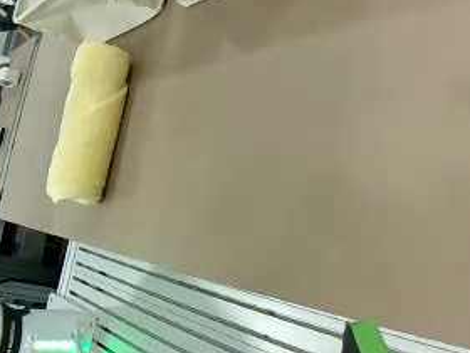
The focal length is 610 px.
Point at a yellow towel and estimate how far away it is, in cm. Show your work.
Position in the image: (81, 160)
Edge pixels: (72, 201), (107, 43)
Apparent span = √((107 - 72)² + (201 - 43)²) = 162 px
Actual span ≈ 21.5 cm
Depth = focal length × actual span / apparent span = 610 × 21.5 / 162 = 81.0 cm
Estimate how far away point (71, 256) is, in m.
1.205
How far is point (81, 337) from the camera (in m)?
1.054
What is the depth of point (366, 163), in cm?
43.6
